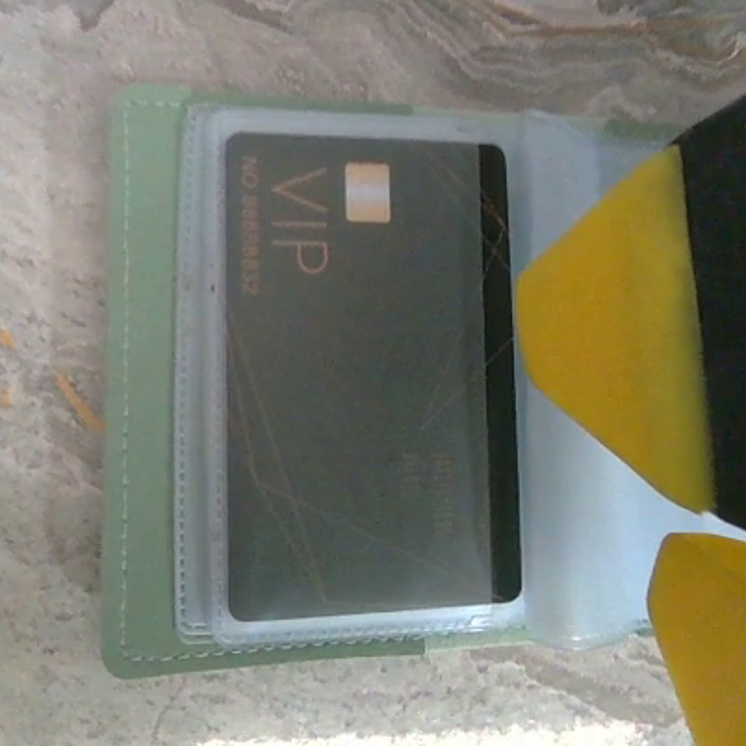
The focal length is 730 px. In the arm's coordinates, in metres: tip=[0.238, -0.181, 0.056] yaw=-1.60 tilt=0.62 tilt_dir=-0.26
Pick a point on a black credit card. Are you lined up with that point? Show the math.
Black credit card: at (360, 394)
Where the gripper would land if it went straight down: (264, 534)
Offset right in the image ≈ 0.017 m
Offset up in the image ≈ 0.024 m
Image right, in the arm's axes = (cos(yaw), sin(yaw)) = (cos(-1.60), sin(-1.60)) = (-0.029, -1.000)
Image up, in the arm's axes = (-sin(yaw), cos(yaw)) = (1.000, -0.029)
Move = offset right * image right + offset up * image up = 0.017 * (-0.029, -1.000) + 0.024 * (1.000, -0.029) = (0.024, -0.018) m
Goal = tip + move = (0.238, -0.181) + (0.024, -0.018) = (0.262, -0.199) m
Length of the move = sqrt(0.024^2 + (-0.018)^2) = 0.030 m
Lined up (within 0.02 m)? 0.030 >= 0.02, so no
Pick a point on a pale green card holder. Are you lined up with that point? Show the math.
Pale green card holder: at (125, 412)
Where the gripper would land if it went straight down: (264, 534)
Offset right in the image ≈ -0.025 m
Offset up in the image ≈ 0.020 m
Image right, in the arm's axes = (cos(yaw), sin(yaw)) = (cos(-1.60), sin(-1.60)) = (-0.029, -1.000)
Image up, in the arm's axes = (-sin(yaw), cos(yaw)) = (1.000, -0.029)
Move = offset right * image right + offset up * image up = -0.025 * (-0.029, -1.000) + 0.020 * (1.000, -0.029) = (0.021, 0.024) m
Goal = tip + move = (0.238, -0.181) + (0.021, 0.024) = (0.259, -0.157) m
Length of the move = sqrt(0.021^2 + 0.024^2) = 0.032 m
Lined up (within 0.02 m)? 0.032 >= 0.02, so no
